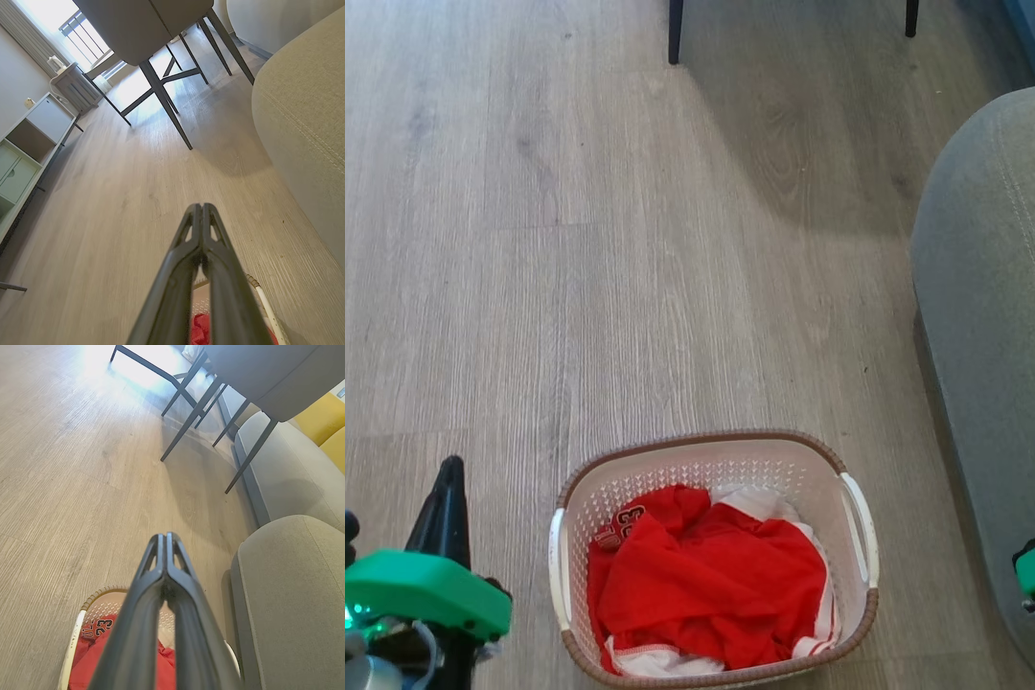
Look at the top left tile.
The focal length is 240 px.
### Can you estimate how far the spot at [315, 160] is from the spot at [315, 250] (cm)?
33.7 cm

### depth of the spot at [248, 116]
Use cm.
98.7 cm

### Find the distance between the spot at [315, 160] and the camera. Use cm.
25.5 cm

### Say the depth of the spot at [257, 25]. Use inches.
38.8 in

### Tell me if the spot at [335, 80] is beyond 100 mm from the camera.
yes

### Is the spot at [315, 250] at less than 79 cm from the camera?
yes

